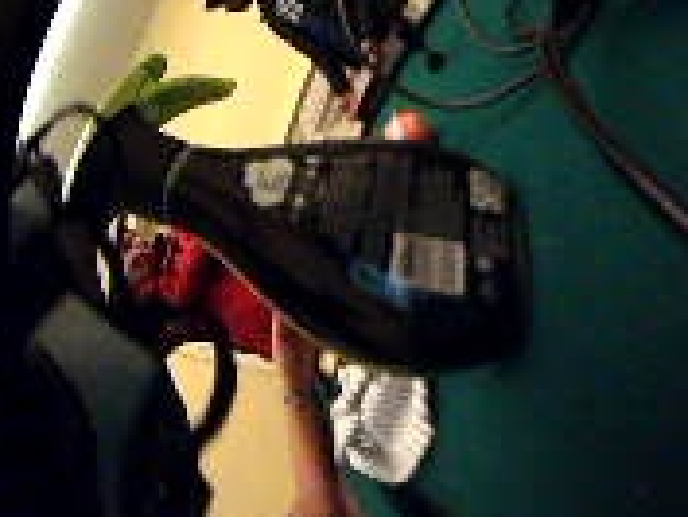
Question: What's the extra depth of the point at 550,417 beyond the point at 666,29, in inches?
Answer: Approx. 2.4 inches

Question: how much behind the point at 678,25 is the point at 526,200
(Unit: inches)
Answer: Approx. 4.1 inches

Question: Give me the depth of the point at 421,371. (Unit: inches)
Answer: Approx. 5.2 inches

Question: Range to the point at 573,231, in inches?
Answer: Approx. 4.5 inches

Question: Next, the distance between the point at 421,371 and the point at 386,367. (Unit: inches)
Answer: Approx. 0.6 inches

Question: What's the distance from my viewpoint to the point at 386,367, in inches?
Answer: Approx. 5.2 inches

